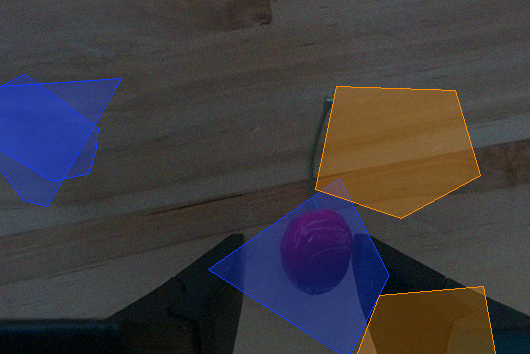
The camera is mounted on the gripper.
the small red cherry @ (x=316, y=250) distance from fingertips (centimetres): 1.0
